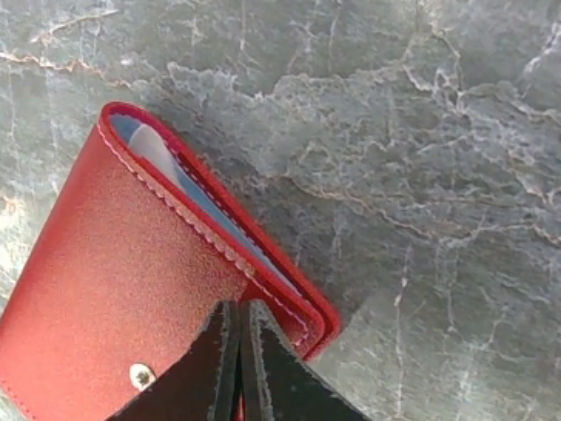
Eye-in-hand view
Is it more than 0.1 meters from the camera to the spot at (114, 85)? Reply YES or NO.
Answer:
YES
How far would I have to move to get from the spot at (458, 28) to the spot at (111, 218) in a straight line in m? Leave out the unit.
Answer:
0.090
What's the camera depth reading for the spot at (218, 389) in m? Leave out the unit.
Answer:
0.092
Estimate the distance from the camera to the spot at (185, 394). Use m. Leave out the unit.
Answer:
0.090
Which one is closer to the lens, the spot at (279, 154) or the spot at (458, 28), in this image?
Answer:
spot at (458, 28)
